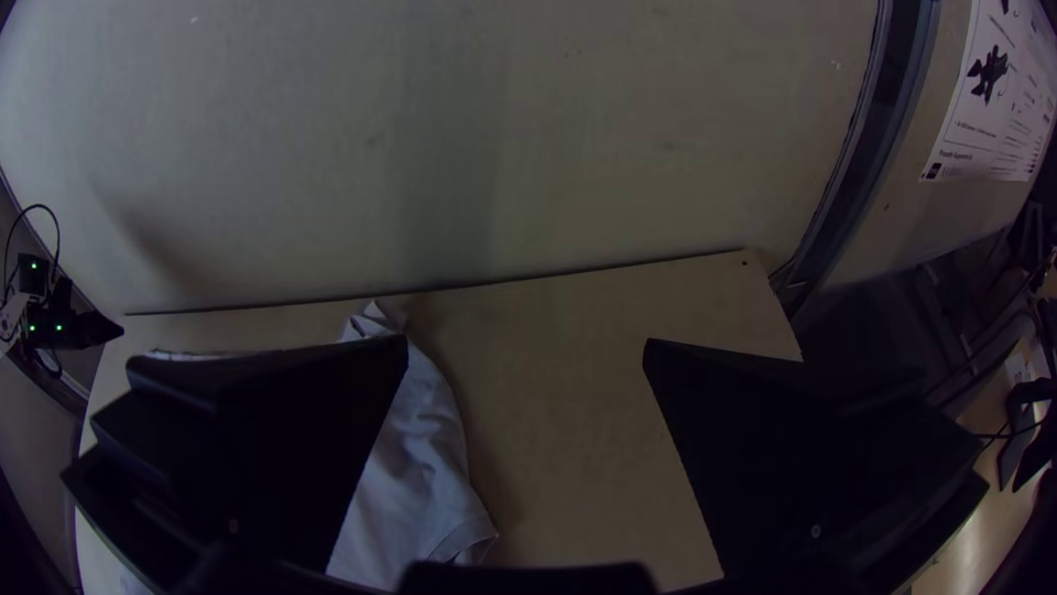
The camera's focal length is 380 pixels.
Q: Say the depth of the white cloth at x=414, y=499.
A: The depth is 25.2 cm.
